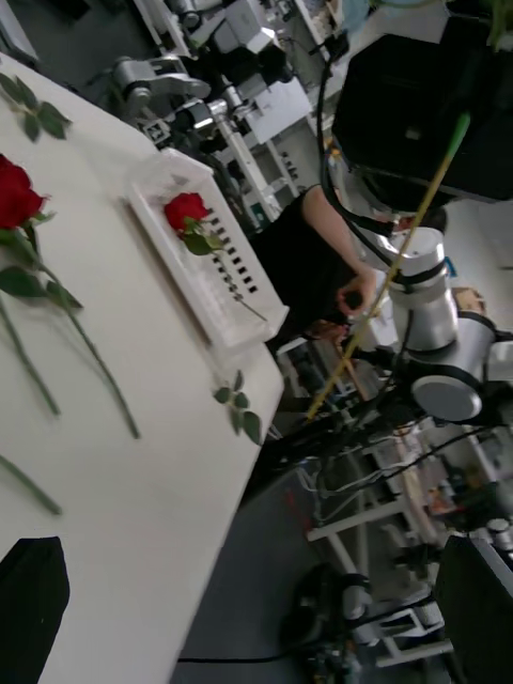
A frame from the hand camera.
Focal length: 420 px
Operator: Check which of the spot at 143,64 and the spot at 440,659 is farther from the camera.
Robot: the spot at 440,659
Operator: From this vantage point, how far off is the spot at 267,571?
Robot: 2.11 m
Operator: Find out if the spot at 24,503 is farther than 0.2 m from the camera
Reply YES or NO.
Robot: YES
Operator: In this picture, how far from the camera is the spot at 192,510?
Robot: 0.49 m
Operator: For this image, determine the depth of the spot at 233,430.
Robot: 0.69 m
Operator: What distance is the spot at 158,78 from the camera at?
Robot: 1.96 m
